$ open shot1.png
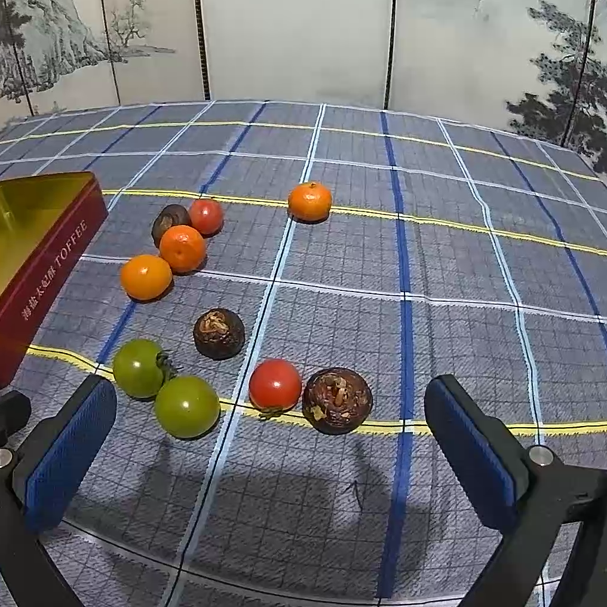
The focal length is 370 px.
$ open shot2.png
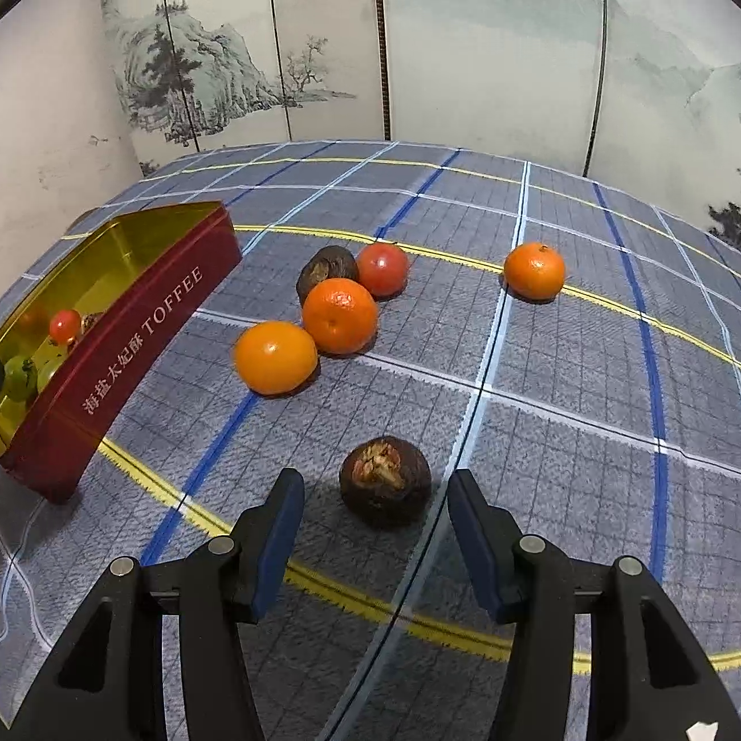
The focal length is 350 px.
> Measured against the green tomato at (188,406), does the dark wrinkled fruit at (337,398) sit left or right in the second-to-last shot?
Right
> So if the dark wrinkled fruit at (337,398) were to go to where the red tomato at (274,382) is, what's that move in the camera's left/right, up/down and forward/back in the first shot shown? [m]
Left: 0.035 metres / up: 0.008 metres / forward: 0.008 metres
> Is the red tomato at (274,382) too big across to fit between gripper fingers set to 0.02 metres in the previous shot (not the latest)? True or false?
True
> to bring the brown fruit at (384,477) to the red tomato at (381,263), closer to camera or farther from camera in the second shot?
Farther
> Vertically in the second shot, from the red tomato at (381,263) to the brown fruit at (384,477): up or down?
Down
